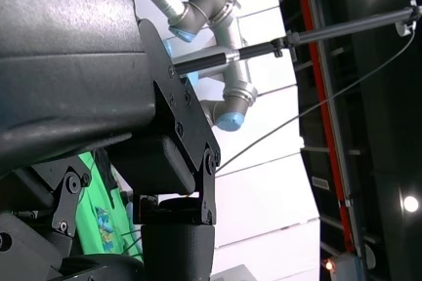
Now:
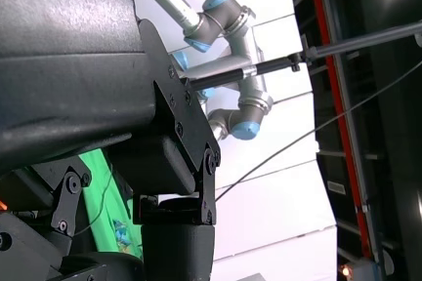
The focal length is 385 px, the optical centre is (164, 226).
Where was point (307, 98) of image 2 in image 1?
[291, 90]
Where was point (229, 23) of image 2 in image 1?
[214, 13]
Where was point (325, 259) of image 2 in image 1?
[308, 251]
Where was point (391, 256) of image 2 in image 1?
[373, 250]
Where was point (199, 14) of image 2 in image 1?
[184, 3]
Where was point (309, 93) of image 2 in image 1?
[293, 86]
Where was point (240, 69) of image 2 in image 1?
[223, 54]
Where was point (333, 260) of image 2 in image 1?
[316, 253]
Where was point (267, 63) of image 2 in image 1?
[250, 48]
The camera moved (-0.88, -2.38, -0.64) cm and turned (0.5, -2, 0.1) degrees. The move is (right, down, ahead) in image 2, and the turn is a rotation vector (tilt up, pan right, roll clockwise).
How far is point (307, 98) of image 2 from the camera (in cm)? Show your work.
Match in image 1: (291, 90)
Lens distortion: small
Corrected for the turn = (291, 90) rotated by (-0.5, 2, -0.1) degrees = (305, 92)
Disparity in y = 92 − 98 = -6 px, too small to triangulate
Estimated depth ≈ 191.6 cm
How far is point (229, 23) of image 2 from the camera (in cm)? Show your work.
Match in image 1: (214, 13)
Lens distortion: small
Corrected for the turn = (214, 13) rotated by (-0.5, 2, -0.1) degrees = (227, 16)
Disparity in y = 16 − 23 = -7 px, too small to triangulate
Estimated depth ≈ 151.5 cm
